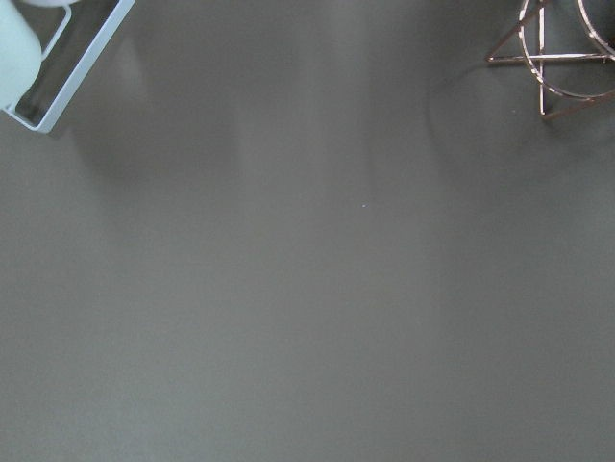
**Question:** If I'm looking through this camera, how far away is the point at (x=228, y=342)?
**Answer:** About 35 centimetres

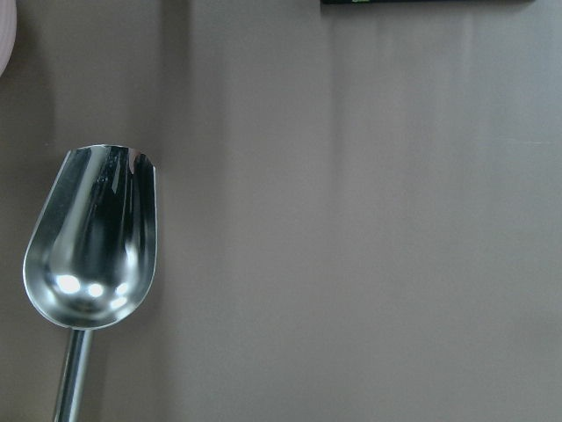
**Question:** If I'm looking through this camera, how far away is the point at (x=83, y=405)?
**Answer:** About 36 centimetres

